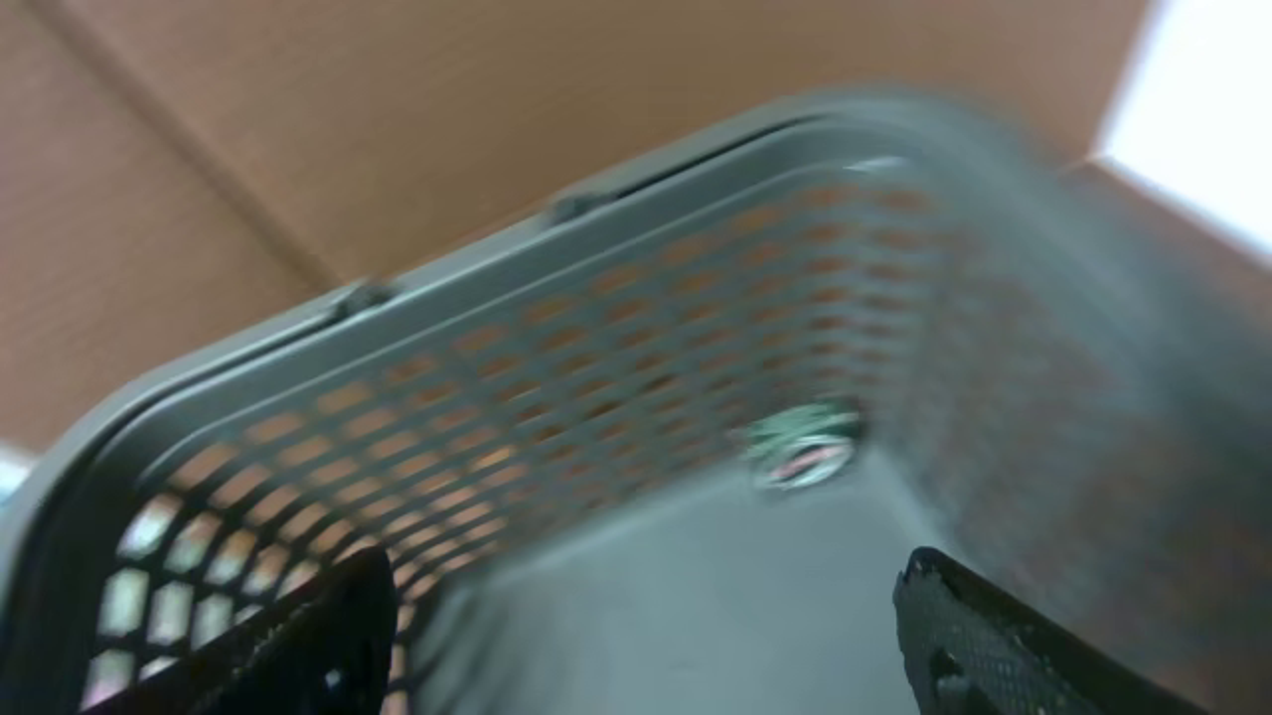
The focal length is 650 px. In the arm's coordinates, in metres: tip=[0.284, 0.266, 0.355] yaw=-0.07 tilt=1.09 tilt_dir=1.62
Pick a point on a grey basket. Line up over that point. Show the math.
Grey basket: at (474, 416)
Where the gripper would land: below the picture
Offset right in the picture ≈ -0.131 m
Offset up in the picture ≈ 0.148 m
Picture right, in the arm's axes = (cos(yaw), sin(yaw)) = (cos(-0.07), sin(-0.07)) = (0.998, -0.070)
Picture up, in the arm's axes = (-sin(yaw), cos(yaw)) = (0.070, 0.998)
Move = offset right * picture right + offset up * picture up = -0.131 * (0.998, -0.070) + 0.148 * (0.070, 0.998) = (-0.120, 0.157) m
Target = tip + move = (0.284, 0.266) + (-0.120, 0.157) = (0.164, 0.423) m
Length of the move = sqrt((-0.120)^2 + 0.157^2) = 0.198 m
Lined up before moving (within 0.02 m)? 0.198 >= 0.02, so no
